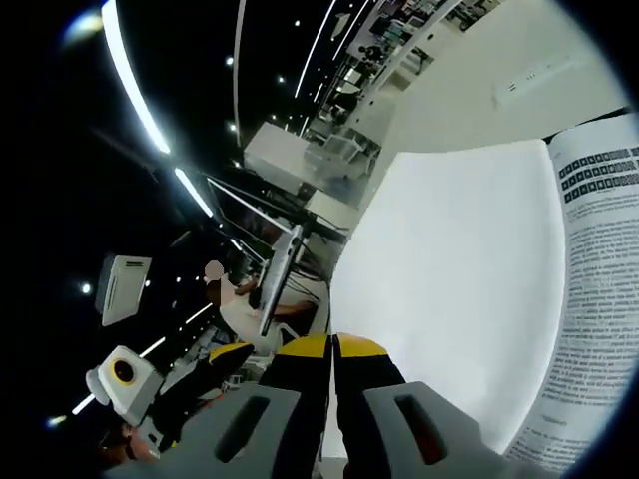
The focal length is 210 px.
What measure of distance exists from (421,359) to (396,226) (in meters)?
0.23

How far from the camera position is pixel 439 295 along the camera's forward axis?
18.3cm

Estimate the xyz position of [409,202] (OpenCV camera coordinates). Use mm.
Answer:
(138, -70, 329)

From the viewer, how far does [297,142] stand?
4200 mm

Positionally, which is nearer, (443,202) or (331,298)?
(443,202)

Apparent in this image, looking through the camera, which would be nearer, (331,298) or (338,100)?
(331,298)

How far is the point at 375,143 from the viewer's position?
265.5 centimetres

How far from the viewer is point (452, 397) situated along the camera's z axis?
0.348 feet

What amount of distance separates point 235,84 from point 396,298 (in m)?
3.70

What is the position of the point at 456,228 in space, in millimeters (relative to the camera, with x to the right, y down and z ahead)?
(142, -18, 200)

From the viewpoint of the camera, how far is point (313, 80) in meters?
3.89

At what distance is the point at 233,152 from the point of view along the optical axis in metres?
3.92

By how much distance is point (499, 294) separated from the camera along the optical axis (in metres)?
0.12

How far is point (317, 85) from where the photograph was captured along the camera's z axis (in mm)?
3974

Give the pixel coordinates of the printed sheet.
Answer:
[599,258]

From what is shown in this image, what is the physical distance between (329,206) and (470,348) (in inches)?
72.65

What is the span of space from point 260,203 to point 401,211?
305 mm

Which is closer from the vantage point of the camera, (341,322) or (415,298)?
(415,298)
